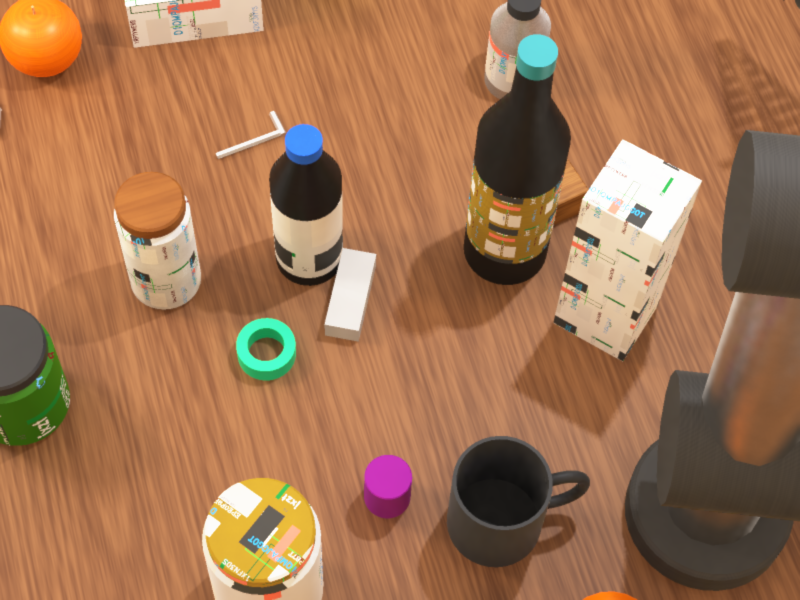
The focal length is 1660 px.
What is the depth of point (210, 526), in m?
1.226
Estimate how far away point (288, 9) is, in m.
1.626
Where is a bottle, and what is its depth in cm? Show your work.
Pixel: (306, 208)
Opposite edges: (271, 205), (341, 204)
Size in pixels = sqrt((341 - 271)**2 + (205 - 204)**2) = 70 px
Actual size ~ 5.8 cm
Depth = focal length * actual size / size in pixels = 1660 * 5.8 / 70 = 137.5 cm
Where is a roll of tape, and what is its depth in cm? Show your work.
Pixel: (258, 333)
Opposite edges: (262, 319), (270, 379)
Size in pixels = sqrt((270 - 262)**2 + (379 - 319)**2) = 61 px
Actual size ~ 5.4 cm
Depth = focal length * actual size / size in pixels = 1660 * 5.4 / 61 = 147.0 cm
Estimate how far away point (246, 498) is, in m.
1.237
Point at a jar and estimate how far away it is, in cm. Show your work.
Pixel: (157, 240)
Opposite edges: (122, 249), (193, 231)
Size in pixels = sqrt((193 - 122)**2 + (249 - 231)**2) = 73 px
Actual size ~ 6.2 cm
Depth = focal length * actual size / size in pixels = 1660 * 6.2 / 73 = 141.0 cm
